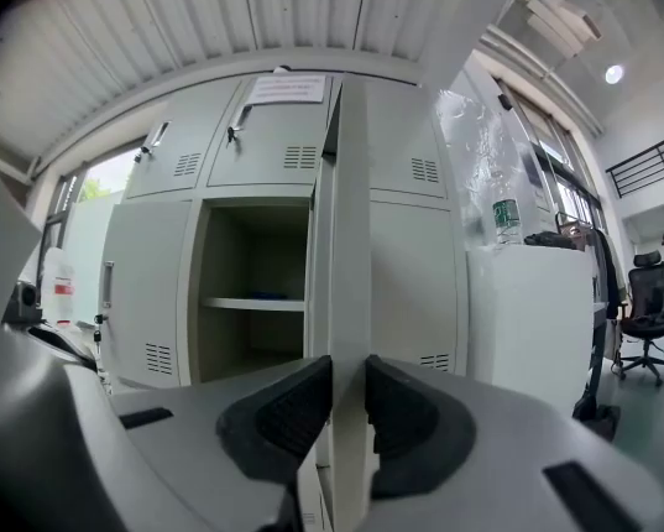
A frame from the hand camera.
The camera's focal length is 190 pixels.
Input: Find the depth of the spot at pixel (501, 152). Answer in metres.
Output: 0.437 metres.
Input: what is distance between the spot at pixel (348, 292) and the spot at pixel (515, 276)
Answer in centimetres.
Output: 41.9 centimetres.
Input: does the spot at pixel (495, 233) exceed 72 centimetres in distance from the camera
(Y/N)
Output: N.
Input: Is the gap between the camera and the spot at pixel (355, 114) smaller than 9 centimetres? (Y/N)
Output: N.
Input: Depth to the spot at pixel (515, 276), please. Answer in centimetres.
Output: 29.0 centimetres.
